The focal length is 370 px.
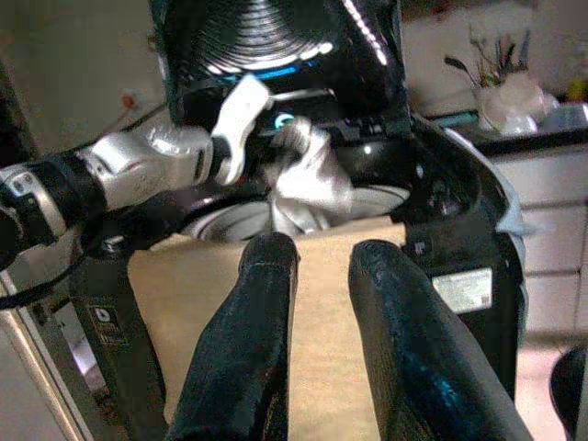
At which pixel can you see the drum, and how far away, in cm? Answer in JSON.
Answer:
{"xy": [230, 220], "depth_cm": 73.4}

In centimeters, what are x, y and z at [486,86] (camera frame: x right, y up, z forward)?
(63.4, 42.6, 121.7)

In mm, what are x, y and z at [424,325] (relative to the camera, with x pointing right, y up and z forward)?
(22, -18, 62)

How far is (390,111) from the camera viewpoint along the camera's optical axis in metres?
0.704

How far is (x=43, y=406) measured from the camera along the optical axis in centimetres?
47.4

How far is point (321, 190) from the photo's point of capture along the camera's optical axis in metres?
0.476

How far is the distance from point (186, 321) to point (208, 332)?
421 mm

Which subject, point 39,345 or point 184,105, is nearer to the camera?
point 39,345

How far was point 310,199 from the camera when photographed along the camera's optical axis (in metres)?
0.474

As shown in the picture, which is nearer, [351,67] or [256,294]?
[256,294]

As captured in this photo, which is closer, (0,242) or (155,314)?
(0,242)

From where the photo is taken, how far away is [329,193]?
0.480 m

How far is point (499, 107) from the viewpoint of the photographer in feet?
3.298

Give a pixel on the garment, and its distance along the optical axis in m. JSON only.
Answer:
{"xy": [307, 179], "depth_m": 0.470}

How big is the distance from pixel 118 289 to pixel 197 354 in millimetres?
468

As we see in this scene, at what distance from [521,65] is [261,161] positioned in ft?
3.669

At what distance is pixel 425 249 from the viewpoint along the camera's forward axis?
1.319 feet

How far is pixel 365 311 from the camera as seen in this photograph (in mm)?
86

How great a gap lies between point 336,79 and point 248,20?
190 millimetres
